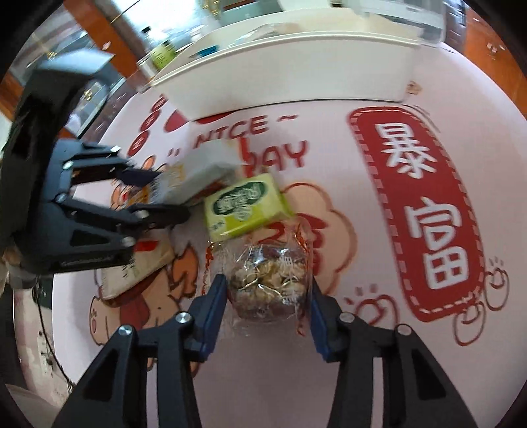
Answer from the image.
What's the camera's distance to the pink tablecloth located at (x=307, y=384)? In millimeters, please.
About 103 millimeters from the camera.
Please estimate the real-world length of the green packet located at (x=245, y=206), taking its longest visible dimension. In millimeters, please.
I'd put the green packet located at (x=245, y=206) at 62 millimeters.
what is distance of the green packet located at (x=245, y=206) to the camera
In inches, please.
The depth is 5.7 inches.
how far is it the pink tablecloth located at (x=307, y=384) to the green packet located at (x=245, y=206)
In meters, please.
Roughly 0.136 meters in a straight line.
